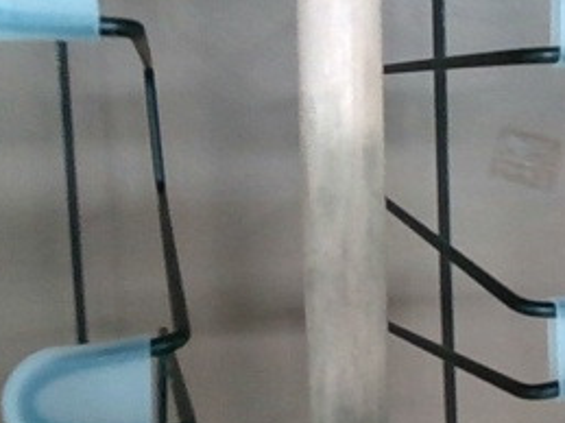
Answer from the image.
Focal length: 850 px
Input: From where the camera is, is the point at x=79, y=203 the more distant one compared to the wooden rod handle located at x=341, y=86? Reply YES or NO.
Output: YES
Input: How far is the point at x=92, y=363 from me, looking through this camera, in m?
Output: Its depth is about 0.170 m.
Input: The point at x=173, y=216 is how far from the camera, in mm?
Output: The point at x=173, y=216 sits about 364 mm away.
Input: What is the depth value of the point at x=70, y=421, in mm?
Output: About 169 mm from the camera.
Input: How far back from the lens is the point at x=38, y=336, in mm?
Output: Roughly 372 mm.
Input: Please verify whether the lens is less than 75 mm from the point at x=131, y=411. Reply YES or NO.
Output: NO
